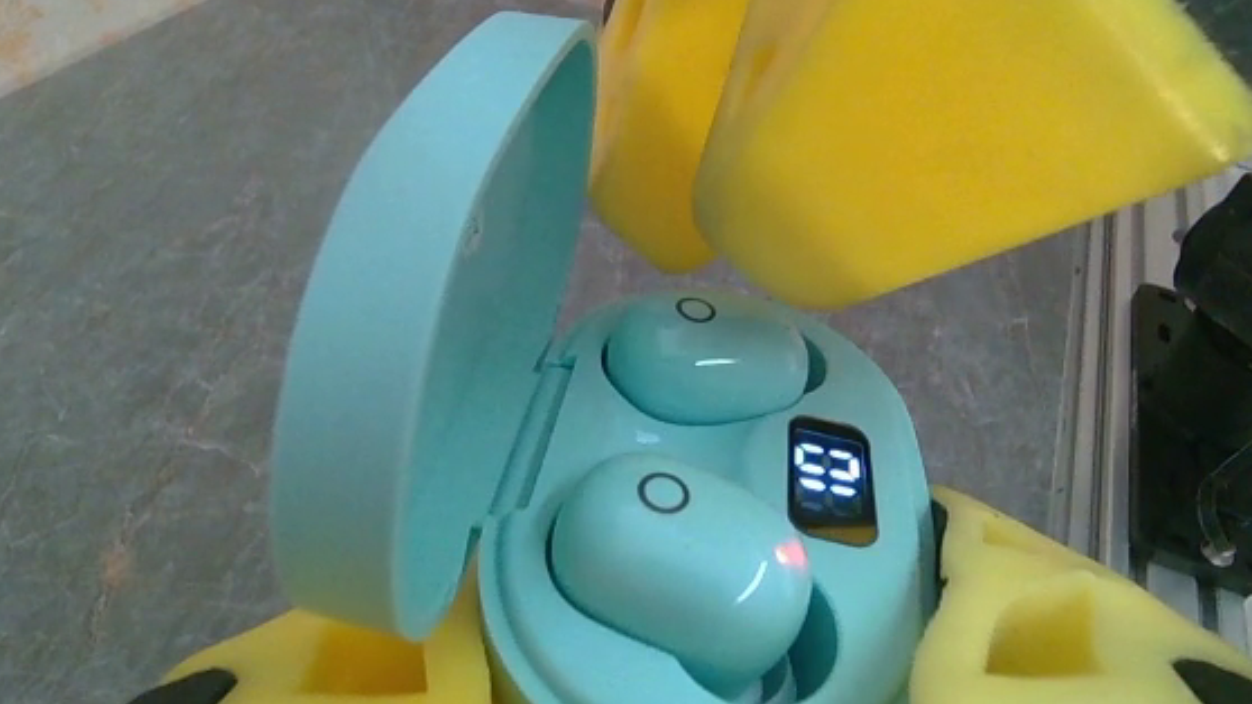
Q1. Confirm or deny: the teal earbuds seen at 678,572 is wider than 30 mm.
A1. No.

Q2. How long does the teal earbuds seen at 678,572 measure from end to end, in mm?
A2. About 21 mm.

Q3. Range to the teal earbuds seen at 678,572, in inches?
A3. About 2.5 in.

